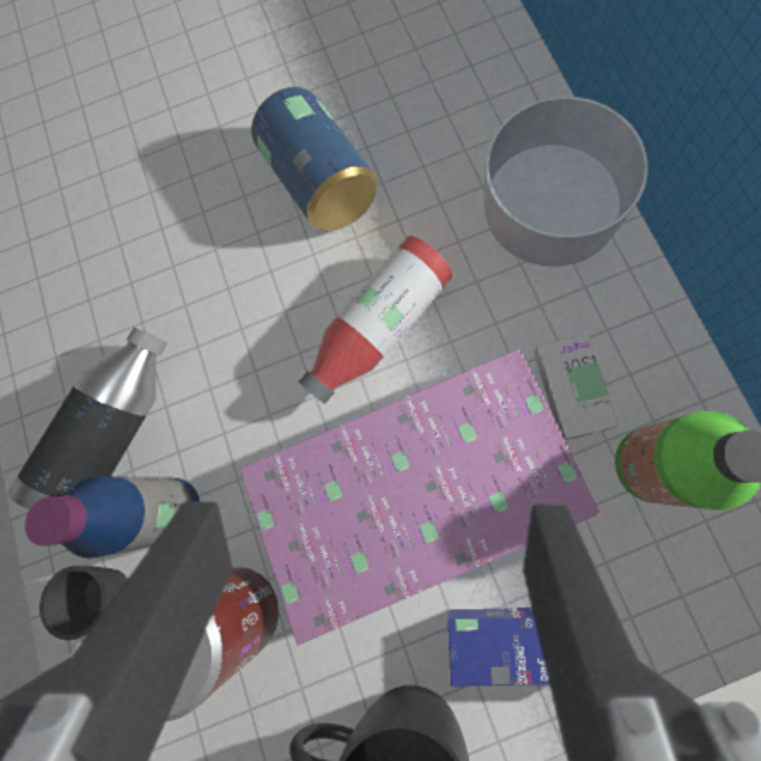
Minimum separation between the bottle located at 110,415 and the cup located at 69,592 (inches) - 1.4 inches
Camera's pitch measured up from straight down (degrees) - 15°
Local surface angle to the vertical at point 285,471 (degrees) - 90°
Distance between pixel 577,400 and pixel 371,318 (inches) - 7.3 inches
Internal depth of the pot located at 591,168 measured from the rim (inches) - 2.2 inches
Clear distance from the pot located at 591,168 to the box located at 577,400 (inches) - 2.8 inches
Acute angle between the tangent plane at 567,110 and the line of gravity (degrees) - 1°
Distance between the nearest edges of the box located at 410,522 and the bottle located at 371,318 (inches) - 1.1 inches
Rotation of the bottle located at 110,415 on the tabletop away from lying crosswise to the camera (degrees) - 63°
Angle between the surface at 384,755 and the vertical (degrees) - 90°
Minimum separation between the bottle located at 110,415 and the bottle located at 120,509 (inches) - 0.9 inches
